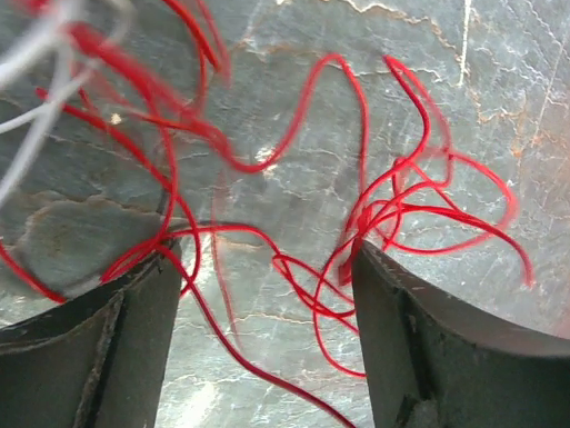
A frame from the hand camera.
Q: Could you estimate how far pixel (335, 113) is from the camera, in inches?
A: 6.4 in or so.
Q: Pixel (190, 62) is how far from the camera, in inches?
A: Around 4.9 in.
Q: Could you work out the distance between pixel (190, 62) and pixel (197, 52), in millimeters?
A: That's roughly 3 mm.
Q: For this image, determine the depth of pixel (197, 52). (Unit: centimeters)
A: 12.3 cm or so.
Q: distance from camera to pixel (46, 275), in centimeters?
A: Looks like 12.8 cm.
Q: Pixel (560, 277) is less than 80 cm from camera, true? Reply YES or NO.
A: YES.
